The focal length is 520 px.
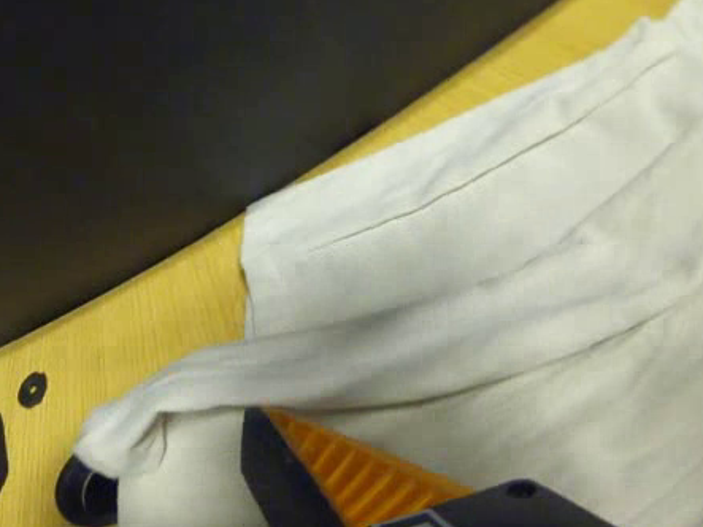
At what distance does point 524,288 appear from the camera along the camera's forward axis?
0.197 m

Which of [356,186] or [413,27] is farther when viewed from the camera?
[356,186]

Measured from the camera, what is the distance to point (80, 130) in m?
0.159

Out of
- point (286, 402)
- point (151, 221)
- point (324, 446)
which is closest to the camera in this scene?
point (324, 446)

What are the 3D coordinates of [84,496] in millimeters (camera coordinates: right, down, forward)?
(-109, 132, 197)

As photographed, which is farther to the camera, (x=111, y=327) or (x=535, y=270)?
(x=111, y=327)

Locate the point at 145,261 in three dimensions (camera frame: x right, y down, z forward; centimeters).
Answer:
(-11.2, 0.0, 26.1)

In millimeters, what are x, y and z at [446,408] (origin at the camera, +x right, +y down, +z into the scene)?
(39, 59, 181)

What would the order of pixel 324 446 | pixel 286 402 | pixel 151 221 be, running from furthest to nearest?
1. pixel 151 221
2. pixel 286 402
3. pixel 324 446

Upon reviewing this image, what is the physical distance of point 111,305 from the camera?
0.274m

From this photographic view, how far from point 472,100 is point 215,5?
16.5 cm

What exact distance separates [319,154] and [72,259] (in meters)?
0.140

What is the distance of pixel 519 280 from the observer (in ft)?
0.657

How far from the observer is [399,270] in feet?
0.742

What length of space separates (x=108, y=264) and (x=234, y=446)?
130mm

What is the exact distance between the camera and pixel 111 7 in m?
0.124

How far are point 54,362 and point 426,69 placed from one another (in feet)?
0.921

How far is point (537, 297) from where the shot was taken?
19.2 cm

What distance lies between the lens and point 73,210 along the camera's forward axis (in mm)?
194

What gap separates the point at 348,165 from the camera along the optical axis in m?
0.269

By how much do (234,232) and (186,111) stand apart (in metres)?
0.109

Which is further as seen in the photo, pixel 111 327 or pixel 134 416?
pixel 111 327

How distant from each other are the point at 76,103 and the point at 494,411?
19.3 cm
